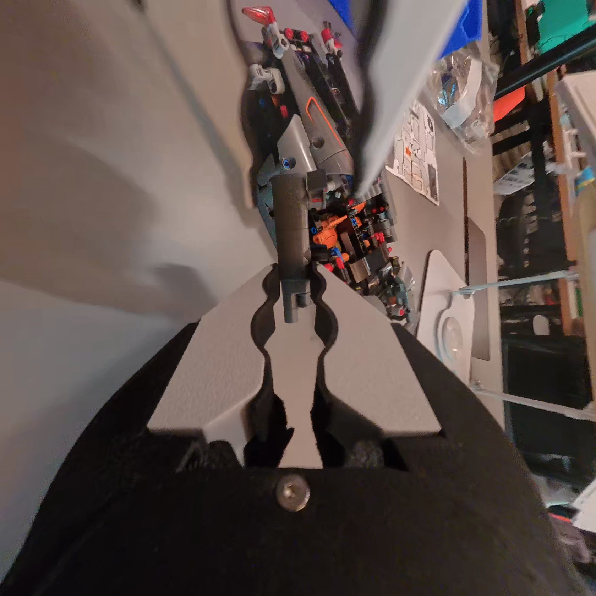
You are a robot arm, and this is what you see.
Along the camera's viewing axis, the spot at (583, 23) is 196.8 centimeters out.
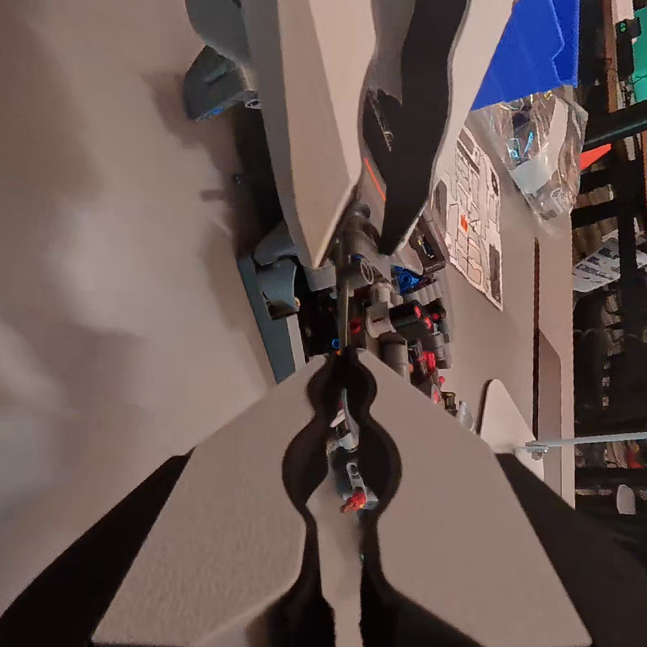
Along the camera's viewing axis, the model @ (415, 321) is 24.5 centimeters out.
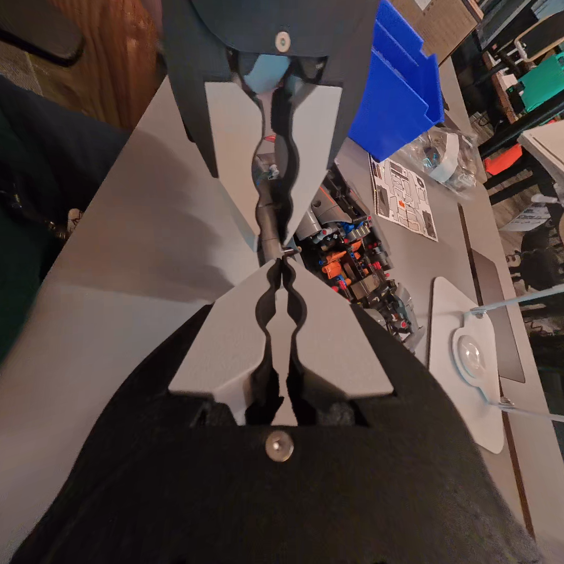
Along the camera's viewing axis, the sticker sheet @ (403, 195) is 42.9 centimeters out.
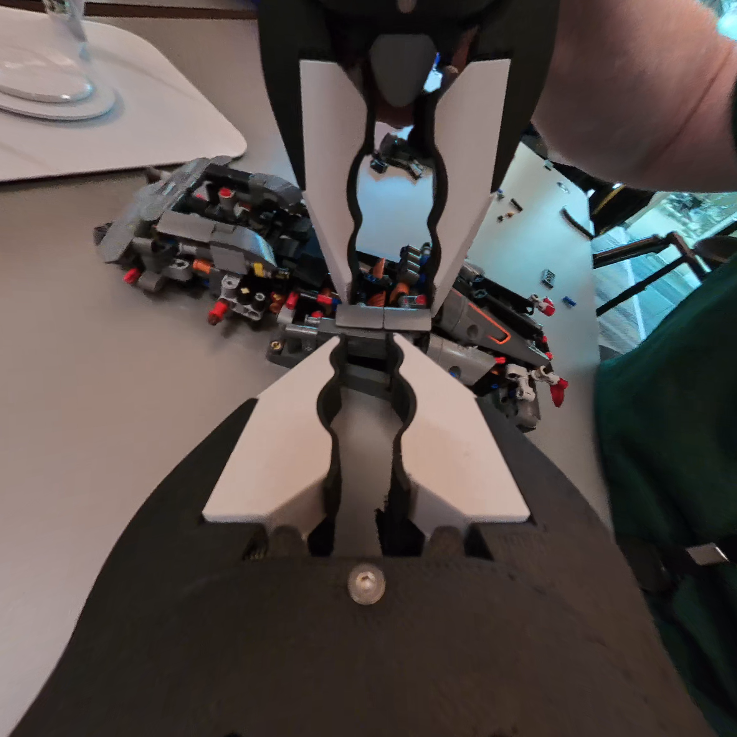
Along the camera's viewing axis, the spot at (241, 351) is 17.5 centimeters out.
